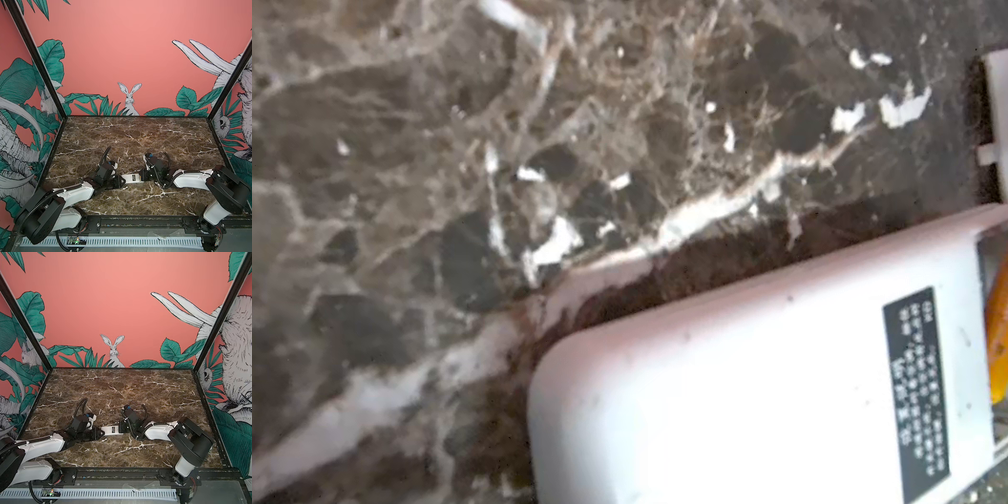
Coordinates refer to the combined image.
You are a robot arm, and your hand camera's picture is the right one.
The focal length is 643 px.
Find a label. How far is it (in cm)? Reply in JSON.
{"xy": [918, 398], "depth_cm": 12.3}
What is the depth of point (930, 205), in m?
0.159
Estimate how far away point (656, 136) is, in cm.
11.0
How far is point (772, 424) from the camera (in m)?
0.101
